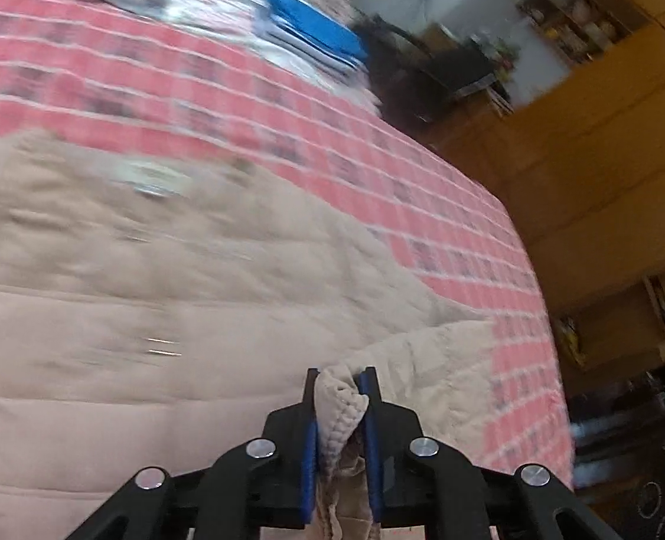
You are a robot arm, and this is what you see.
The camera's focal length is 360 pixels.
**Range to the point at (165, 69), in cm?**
31.8

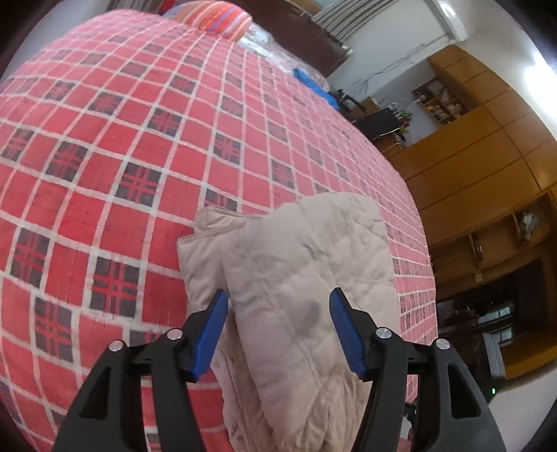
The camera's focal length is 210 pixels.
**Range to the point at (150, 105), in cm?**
18.5

